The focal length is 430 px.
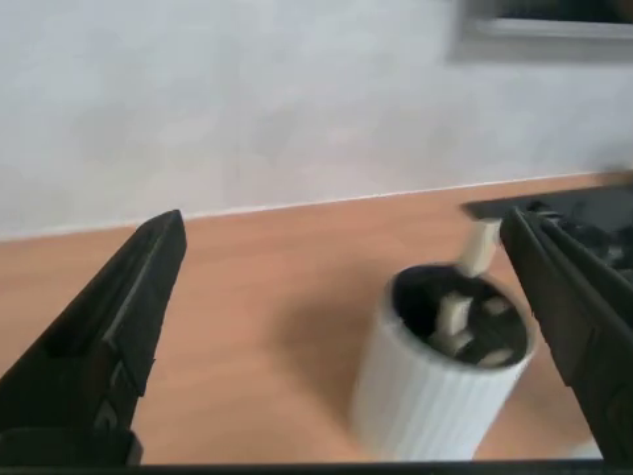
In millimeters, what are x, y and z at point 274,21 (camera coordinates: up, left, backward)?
(359, 70, -711)

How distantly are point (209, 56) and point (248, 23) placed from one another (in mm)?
84

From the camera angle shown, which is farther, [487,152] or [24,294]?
[487,152]

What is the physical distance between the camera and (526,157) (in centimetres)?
114.4

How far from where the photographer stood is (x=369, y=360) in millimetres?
445

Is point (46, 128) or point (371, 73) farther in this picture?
point (371, 73)

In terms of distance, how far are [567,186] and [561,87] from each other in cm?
31.4

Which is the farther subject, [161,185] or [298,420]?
[161,185]

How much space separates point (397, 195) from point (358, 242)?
252 mm

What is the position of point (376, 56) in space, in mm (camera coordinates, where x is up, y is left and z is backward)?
(342, -113, -809)

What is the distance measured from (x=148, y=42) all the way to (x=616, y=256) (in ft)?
3.265

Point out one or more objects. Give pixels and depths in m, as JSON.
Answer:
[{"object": "holder", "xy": [421, 397], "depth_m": 0.404}]

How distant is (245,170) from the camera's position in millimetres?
868

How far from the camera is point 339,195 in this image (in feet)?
3.234

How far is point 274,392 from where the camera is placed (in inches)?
21.28

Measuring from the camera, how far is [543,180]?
1.221 meters

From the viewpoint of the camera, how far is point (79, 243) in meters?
0.723

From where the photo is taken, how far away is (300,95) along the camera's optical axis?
80.6cm
